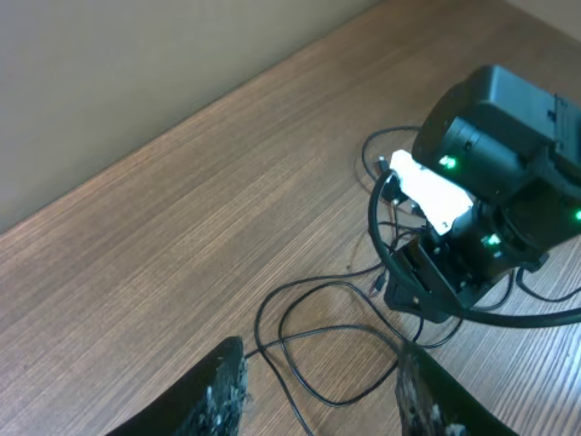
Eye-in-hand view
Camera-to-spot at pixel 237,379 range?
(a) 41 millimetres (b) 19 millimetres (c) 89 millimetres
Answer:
c
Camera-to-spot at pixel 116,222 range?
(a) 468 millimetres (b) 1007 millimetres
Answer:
a
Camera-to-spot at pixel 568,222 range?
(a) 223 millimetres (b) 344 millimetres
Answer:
a
